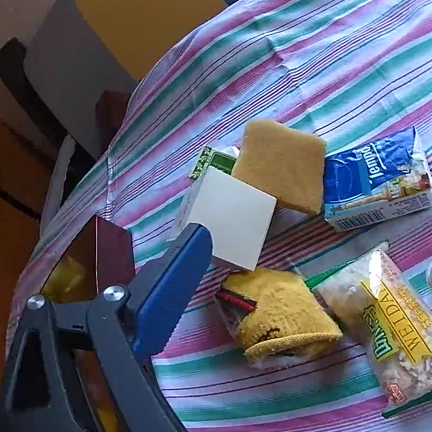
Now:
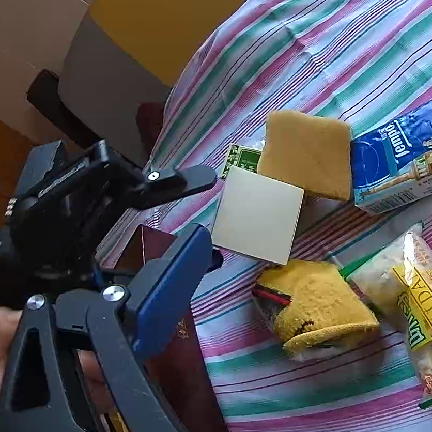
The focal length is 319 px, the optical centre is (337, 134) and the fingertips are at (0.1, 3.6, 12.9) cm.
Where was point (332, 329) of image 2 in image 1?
[298, 337]
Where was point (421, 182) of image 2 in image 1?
[392, 203]
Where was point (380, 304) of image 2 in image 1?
[343, 316]
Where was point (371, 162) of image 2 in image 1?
[345, 179]
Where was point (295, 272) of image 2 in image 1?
[261, 279]
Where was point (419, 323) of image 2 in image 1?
[386, 334]
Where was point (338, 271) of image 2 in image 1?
[304, 282]
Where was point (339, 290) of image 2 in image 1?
[305, 299]
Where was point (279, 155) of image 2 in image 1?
[256, 162]
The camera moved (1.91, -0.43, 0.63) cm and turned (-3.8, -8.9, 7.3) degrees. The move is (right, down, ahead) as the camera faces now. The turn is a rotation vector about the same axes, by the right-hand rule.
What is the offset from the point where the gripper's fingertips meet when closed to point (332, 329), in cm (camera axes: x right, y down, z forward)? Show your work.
Match in image 1: (298, 337)
Lens distortion: noticeable, but triangulation still works here
With the camera's turn undone = (298, 337) rotated by (3.8, 8.9, -7.3) degrees = (372, 308)
Shift in x = 372 - 332 = 40 px
Pixels from centre = 372 - 337 = 35 px
Depth = (focal length · move right - pixels from centre · move ahead) / shift = (319 · 1.91 - 35 · 0.63) / 40 = (609.29 - 22.05) / 40 = 587.24 / 40 = 14.7 cm
Right of the camera ≈ -0.3 cm
Down from the camera ≈ 10.5 cm
From the fingertips = (right, down, depth) - fingertips = (-0.3, 10.5, 14.7) - (0.1, 3.6, 12.9) = (-0.4, 6.9, 1.8) cm
Between the fingers? no
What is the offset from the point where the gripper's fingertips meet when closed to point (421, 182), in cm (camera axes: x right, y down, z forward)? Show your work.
Match in image 1: (392, 203)
Lens distortion: small
With the camera's turn undone = (392, 203) rotated by (3.8, 8.9, -7.3) degrees = (451, 173)
Shift in x = 451 - 421 = 30 px
Pixels from centre = 451 - 337 = 114 px
Depth = (focal length · move right - pixels from centre · move ahead) / shift = (319 · 1.91 - 114 · 0.63) / 30 = (609.29 - 71.82) / 30 = 537.47 / 30 = 17.9 cm
Right of the camera ≈ 4.9 cm
Down from the camera ≈ 2.8 cm
From the fingertips = (right, down, depth) - fingertips = (4.9, 2.8, 17.9) - (0.1, 3.6, 12.9) = (4.8, -0.8, 5.0) cm
Between the fingers? no
